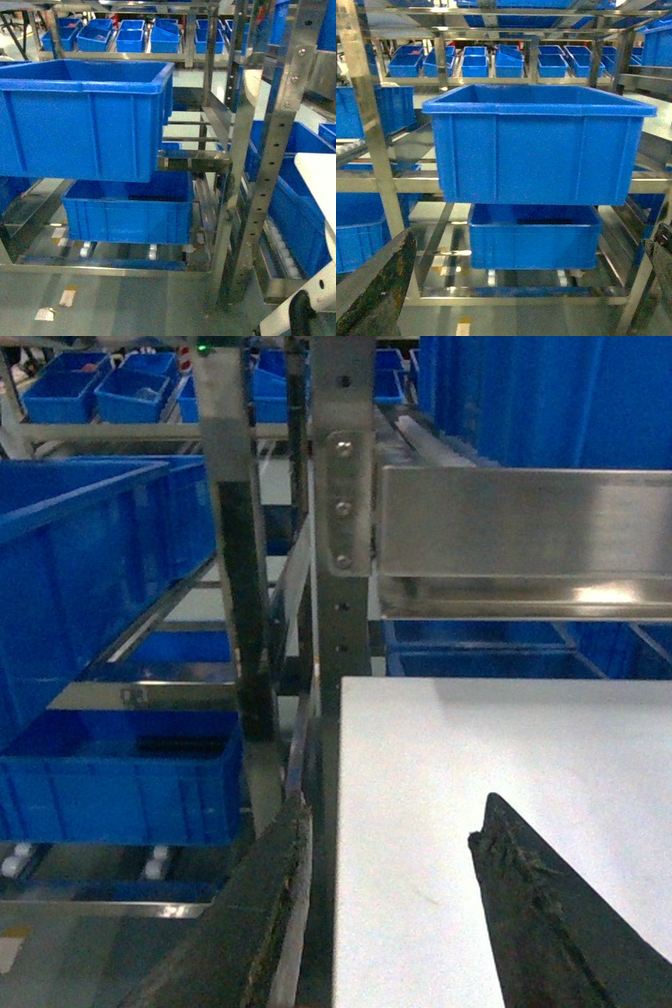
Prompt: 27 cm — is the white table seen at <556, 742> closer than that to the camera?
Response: no

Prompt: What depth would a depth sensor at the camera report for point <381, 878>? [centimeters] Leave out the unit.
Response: 32.8

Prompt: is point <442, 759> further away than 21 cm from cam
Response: yes

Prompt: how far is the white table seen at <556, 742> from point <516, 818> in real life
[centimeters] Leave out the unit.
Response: 35.8

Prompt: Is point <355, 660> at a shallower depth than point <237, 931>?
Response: no

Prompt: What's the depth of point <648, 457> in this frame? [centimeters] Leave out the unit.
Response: 35.6

